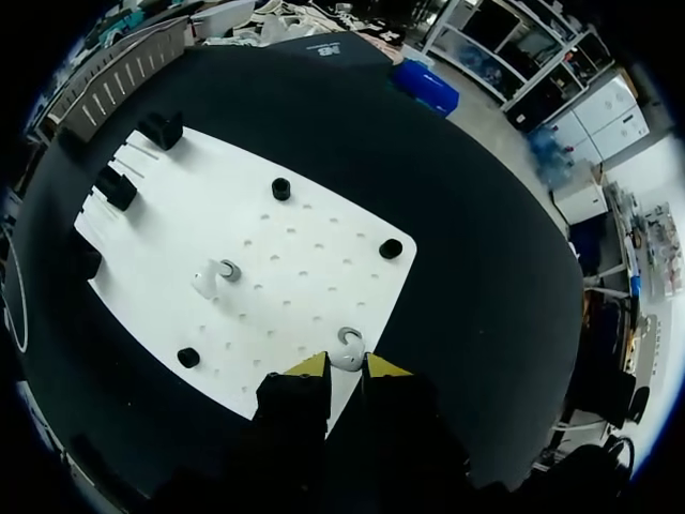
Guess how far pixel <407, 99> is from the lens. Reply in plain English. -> From the lens, pixel <407, 99> is about 202 mm away.
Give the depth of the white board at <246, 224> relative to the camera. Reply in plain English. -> The distance between the camera and the white board at <246, 224> comes out to 131 mm.
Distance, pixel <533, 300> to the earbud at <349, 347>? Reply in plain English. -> A string stretched from pixel <533, 300> to the earbud at <349, 347> would measure 218 mm.
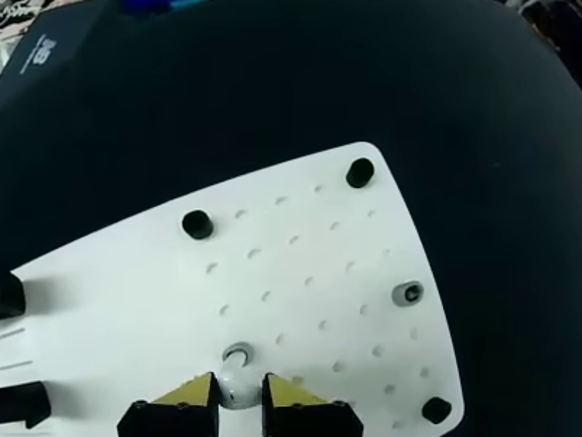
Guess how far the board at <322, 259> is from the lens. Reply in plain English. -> From the lens, the board at <322, 259> is about 137 mm away.
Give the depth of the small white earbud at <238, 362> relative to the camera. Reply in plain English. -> The distance between the camera and the small white earbud at <238, 362> comes out to 117 mm.
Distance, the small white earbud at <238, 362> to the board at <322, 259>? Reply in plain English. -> A string stretched from the small white earbud at <238, 362> to the board at <322, 259> would measure 59 mm.
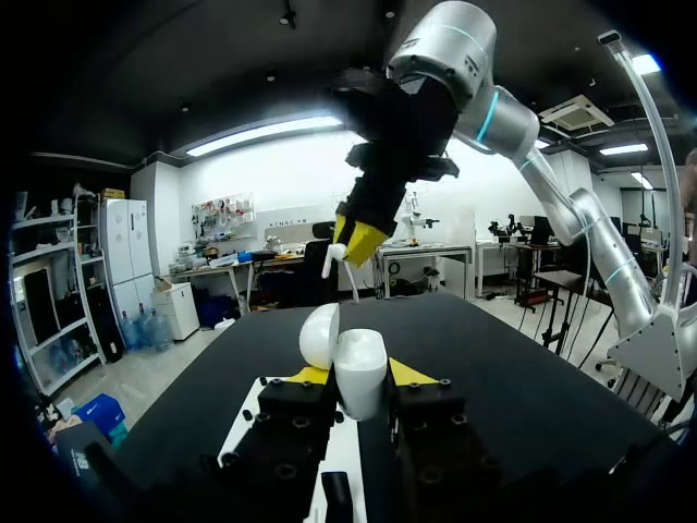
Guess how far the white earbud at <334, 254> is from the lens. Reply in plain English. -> From the lens, the white earbud at <334, 254> is about 194 mm away.
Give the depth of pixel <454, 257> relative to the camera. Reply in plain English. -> The distance between the camera and pixel <454, 257> comes out to 2549 mm.
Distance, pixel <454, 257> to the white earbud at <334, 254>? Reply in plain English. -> A string stretched from pixel <454, 257> to the white earbud at <334, 254> would measure 2596 mm.
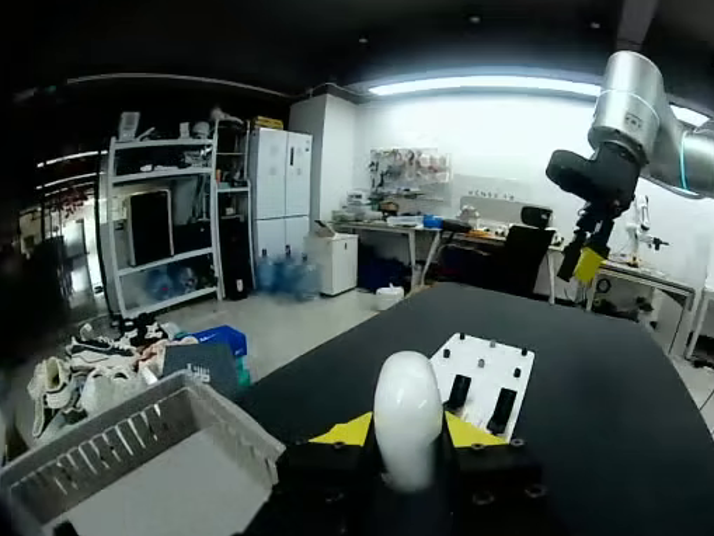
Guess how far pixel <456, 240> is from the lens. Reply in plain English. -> From the lens, pixel <456, 240> is about 2928 mm away.
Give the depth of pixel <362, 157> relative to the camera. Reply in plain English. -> The distance between the camera and pixel <362, 157> comes out to 4005 mm.
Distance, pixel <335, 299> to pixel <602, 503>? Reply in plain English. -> A string stretched from pixel <335, 299> to pixel <602, 503> would measure 2925 mm.
